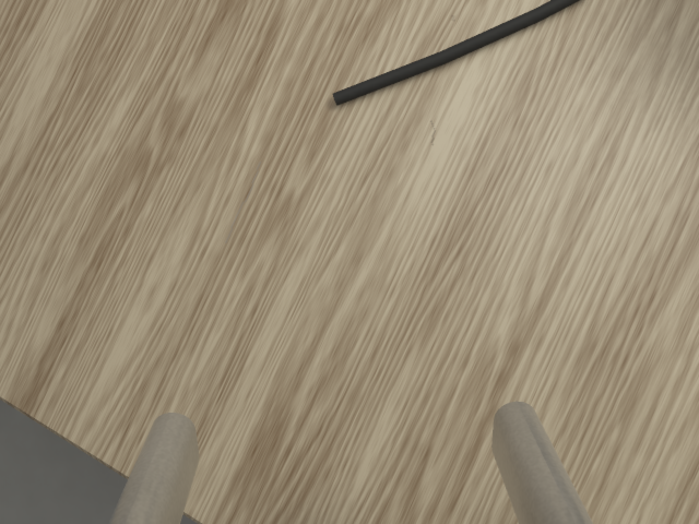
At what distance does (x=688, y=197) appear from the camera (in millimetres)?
222

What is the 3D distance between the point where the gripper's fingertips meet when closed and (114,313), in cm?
15.7

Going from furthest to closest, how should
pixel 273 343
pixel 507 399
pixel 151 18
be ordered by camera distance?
pixel 151 18 > pixel 273 343 > pixel 507 399

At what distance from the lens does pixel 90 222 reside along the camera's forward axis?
275 mm

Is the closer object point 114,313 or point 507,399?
point 507,399

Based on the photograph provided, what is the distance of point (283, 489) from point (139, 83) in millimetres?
184

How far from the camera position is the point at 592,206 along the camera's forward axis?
22.8 centimetres

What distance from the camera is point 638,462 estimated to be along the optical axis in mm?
213

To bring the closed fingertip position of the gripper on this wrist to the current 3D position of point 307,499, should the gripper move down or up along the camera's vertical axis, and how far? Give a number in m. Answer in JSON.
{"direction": "down", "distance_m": 0.049}

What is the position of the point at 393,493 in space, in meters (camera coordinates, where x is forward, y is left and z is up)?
(0.230, -0.016, -0.085)

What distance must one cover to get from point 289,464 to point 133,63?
0.186 m

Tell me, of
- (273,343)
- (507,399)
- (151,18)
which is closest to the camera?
(507,399)

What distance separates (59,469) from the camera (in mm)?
1208

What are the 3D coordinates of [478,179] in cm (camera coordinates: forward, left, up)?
(23.9, -4.9, 3.1)

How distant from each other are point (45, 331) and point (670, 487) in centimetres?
25.1

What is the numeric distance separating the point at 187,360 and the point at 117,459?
0.162 feet

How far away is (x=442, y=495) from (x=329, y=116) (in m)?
0.152

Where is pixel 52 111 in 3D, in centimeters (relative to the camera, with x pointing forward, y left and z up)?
(28.8, 13.6, 6.9)

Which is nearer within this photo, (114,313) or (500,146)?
(500,146)

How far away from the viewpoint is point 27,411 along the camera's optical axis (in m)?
0.269

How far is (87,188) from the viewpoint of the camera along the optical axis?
278 millimetres

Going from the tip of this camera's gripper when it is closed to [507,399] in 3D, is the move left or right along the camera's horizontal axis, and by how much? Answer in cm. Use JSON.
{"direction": "right", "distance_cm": 5.7}

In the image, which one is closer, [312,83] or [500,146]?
[500,146]

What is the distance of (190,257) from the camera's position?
0.262 meters

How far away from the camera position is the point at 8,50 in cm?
29.9

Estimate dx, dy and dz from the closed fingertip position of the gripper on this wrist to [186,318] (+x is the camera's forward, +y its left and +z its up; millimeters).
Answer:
(113, 66, 17)

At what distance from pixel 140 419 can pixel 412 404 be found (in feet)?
0.366
